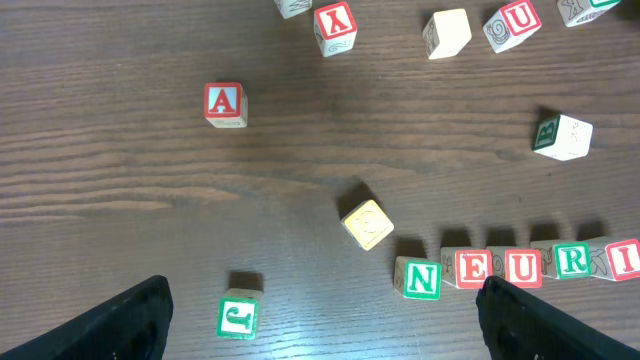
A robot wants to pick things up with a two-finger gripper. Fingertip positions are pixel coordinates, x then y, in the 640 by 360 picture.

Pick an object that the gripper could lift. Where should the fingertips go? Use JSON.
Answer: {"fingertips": [[548, 168], [553, 113]]}

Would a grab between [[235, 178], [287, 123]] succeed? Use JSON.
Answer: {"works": false, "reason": "misses"}

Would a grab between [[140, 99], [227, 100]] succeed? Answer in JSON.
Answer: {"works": false, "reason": "finger_hits_object"}

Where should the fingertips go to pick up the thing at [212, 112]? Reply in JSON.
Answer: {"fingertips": [[201, 110], [258, 110]]}

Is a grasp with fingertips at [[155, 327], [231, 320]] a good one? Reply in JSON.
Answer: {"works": false, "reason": "finger_hits_object"}

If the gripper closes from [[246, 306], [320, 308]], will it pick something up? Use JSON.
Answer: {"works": false, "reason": "finger_hits_object"}

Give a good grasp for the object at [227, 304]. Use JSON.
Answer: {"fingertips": [[212, 308], [274, 311]]}

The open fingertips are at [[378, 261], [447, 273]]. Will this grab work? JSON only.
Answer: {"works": false, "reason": "blocked"}

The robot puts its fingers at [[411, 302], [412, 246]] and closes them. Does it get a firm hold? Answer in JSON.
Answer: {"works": true}

